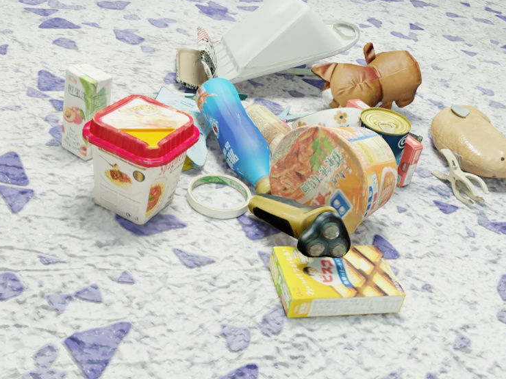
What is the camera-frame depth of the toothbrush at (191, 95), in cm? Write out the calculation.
Edges: (150, 93), (247, 96)
True size across the line of sight ≈ 16.7 cm
Size in the image = √((247 - 150)² + (96 - 93)²) = 97 px
Focal length ≈ 630 px
Distance from the camera = focal length · true size / size in the image = 630 · 16.7 / 97 = 108.5 cm
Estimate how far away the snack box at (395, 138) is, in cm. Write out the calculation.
Edges: (355, 98), (409, 183)
True size across the line of sight ≈ 16.1 cm
Size in the image = √((409 - 355)² + (183 - 98)²) = 101 px
Distance from the camera = focal length · true size / size in the image = 630 · 16.1 / 101 = 100.4 cm
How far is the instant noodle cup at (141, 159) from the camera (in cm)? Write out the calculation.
Edges: (156, 99), (108, 209)
True size across the line of sight ≈ 14.8 cm
Size in the image = √((156 - 108)² + (209 - 99)²) = 120 px
Distance from the camera = focal length · true size / size in the image = 630 · 14.8 / 120 = 77.7 cm
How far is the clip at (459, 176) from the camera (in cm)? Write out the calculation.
Edges: (441, 149), (488, 193)
True size across the line of sight ≈ 10.2 cm
Size in the image = √((488 - 441)² + (193 - 149)²) = 64 px
Distance from the camera = focal length · true size / size in the image = 630 · 10.2 / 64 = 100.4 cm
